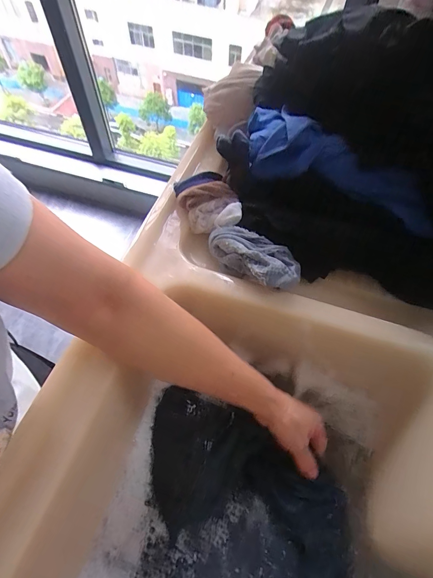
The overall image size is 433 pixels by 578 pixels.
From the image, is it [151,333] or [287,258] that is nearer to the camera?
[151,333]

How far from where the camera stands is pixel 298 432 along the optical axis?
35.1 cm

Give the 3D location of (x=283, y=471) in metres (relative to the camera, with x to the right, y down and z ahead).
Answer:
(0.084, 0.229, 0.370)

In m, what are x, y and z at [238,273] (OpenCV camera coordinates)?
(0.030, -0.018, 0.404)

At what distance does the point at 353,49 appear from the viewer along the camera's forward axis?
0.374 m

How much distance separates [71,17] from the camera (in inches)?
49.56

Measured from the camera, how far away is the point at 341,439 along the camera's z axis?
15.97 inches

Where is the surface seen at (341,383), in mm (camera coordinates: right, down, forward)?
(171, 130, 410)

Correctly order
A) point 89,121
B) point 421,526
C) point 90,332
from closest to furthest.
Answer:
point 90,332, point 421,526, point 89,121

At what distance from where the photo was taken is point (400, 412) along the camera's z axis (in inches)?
14.86

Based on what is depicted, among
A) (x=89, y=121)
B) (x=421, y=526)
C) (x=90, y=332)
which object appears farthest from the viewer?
(x=89, y=121)

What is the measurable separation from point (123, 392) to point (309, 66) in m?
0.501

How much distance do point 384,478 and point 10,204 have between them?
479 millimetres

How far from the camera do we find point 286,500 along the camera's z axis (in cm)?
35.5

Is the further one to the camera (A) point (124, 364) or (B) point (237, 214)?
(B) point (237, 214)

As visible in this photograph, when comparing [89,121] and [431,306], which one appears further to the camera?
[89,121]

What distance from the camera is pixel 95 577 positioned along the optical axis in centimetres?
31.2

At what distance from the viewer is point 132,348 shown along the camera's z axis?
0.999ft

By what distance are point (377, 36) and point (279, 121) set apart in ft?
0.413

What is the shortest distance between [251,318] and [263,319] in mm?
15

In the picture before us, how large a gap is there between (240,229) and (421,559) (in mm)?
438

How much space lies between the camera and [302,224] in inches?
18.26

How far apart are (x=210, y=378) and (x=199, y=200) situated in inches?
8.96
